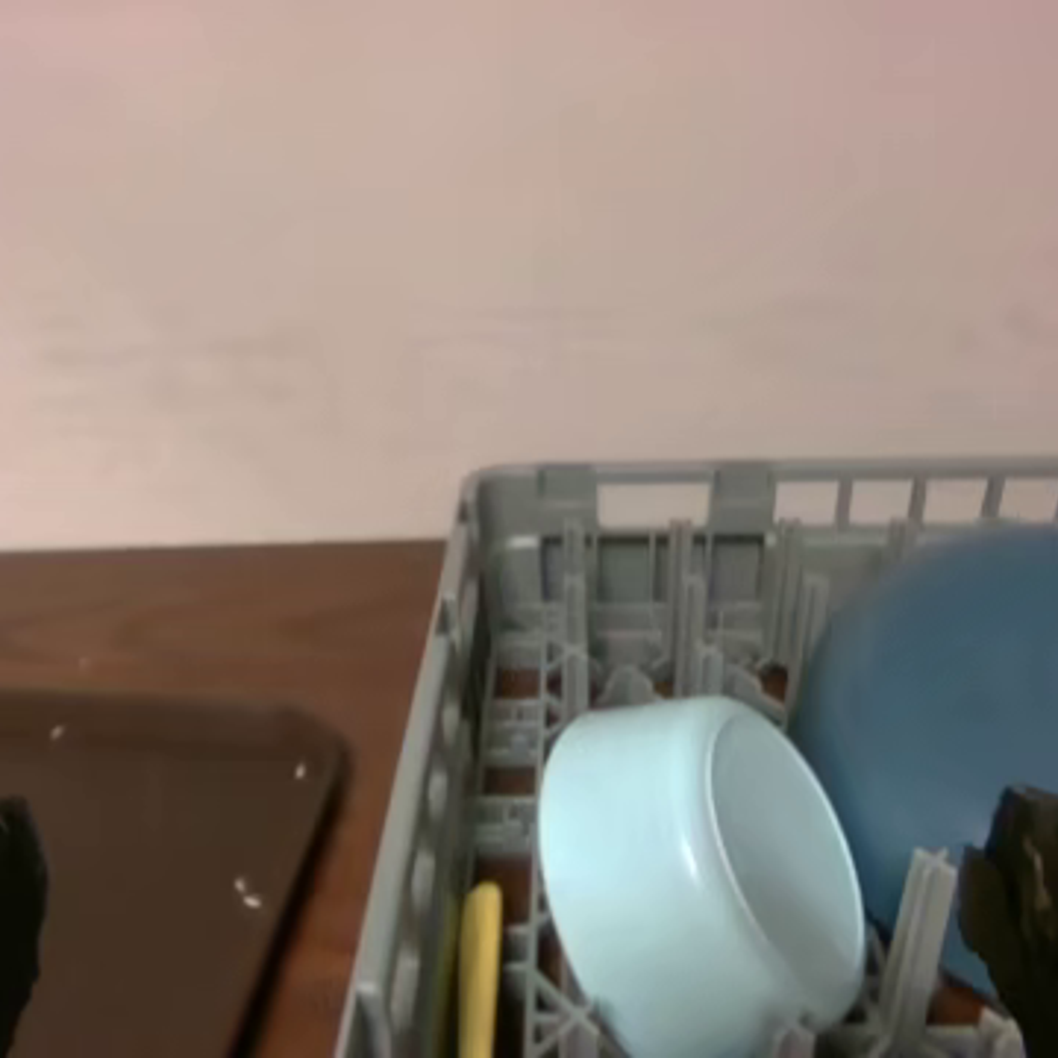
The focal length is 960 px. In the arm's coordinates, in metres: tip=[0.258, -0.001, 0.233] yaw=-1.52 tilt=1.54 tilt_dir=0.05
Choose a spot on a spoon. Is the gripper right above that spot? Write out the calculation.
Spoon: at (480, 971)
Spot straight below the gripper: below the picture
Offset right in the picture ≈ -0.021 m
Offset up in the picture ≈ 0.152 m
Picture right, in the arm's axes = (cos(yaw), sin(yaw)) = (cos(-1.52), sin(-1.52)) = (0.051, -0.999)
Picture up, in the arm's axes = (-sin(yaw), cos(yaw)) = (0.999, 0.051)
Move = offset right × picture right + offset up × picture up = -0.021 × (0.051, -0.999) + 0.152 × (0.999, 0.051) = (0.151, 0.029) m
New position = tip + move = (0.258, -0.001) + (0.151, 0.029) = (0.409, 0.028) m
Length of the move = √(0.151² + 0.029²) = 0.154 m
Lined up (within 0.02 m)? 0.154 ≥ 0.02, so no
